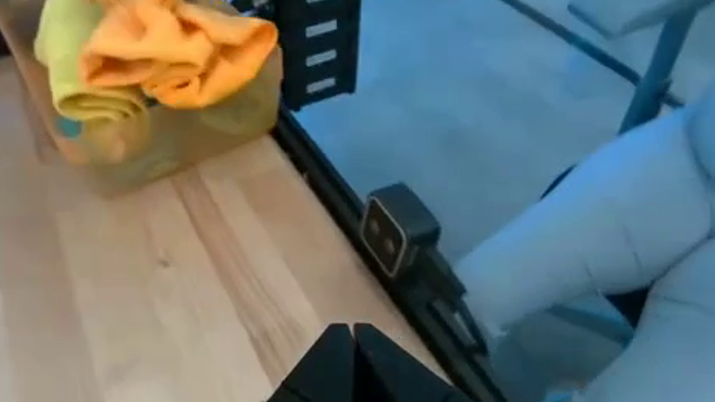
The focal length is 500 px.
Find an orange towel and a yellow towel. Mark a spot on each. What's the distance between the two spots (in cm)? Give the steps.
Orange towel: pixel (184, 50), depth ≈ 35.7 cm
Yellow towel: pixel (85, 102), depth ≈ 36.0 cm
Difference in the image plane ≈ 8.1 cm
Depth difference = 36.0 − 35.7 = 0.3 cm
Straight-line distance = √(difference in the image plane² + depth difference²) = √(8.1² + 0.3²) = 8.1 cm
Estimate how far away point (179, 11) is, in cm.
36.9
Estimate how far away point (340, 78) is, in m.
0.73
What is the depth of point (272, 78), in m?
0.40
